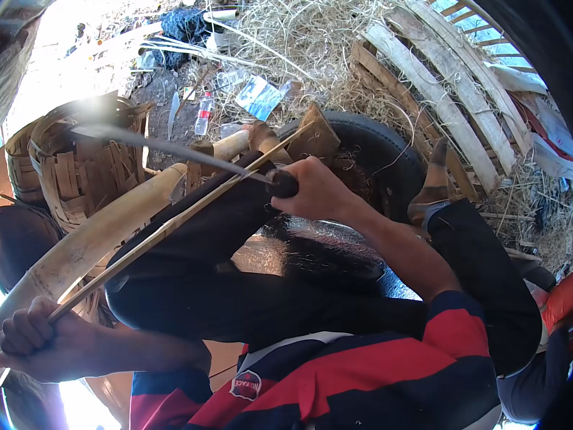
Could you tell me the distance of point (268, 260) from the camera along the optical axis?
0.539 m

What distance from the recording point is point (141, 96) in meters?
1.036

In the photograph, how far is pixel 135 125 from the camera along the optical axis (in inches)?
17.20

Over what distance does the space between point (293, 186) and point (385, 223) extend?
13.6cm

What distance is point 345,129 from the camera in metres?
0.531

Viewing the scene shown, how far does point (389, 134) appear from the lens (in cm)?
50.0

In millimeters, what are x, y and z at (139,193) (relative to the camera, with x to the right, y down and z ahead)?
(-318, -46, 400)

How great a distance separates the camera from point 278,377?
0.213 metres

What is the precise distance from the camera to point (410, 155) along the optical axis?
501mm

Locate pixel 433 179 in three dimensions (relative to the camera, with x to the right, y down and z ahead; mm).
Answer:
(351, -83, 434)

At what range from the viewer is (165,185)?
1.483 ft

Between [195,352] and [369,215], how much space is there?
324 millimetres

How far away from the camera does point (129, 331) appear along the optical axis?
0.655 feet

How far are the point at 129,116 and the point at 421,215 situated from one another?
893mm

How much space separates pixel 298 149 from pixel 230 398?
51.8 centimetres

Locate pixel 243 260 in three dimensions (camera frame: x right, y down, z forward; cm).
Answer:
(-11.2, 12.0, 56.5)
